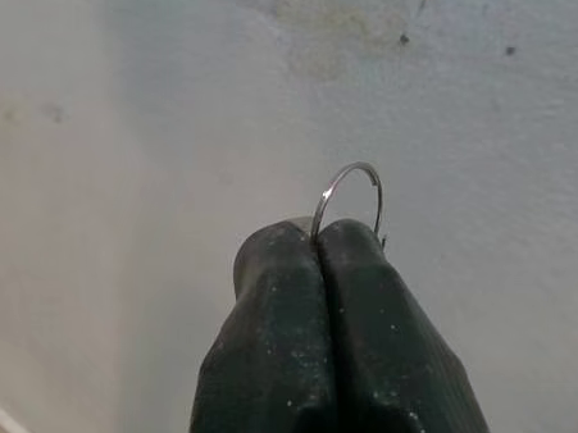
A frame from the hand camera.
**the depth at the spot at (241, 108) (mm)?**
344 mm.

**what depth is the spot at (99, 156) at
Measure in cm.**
45.0 cm.

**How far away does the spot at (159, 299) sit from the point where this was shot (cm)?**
47.2 cm.

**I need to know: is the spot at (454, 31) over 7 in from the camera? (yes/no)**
Yes.

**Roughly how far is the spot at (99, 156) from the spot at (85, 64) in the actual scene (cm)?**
7.8 cm.

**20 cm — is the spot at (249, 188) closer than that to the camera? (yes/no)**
No.

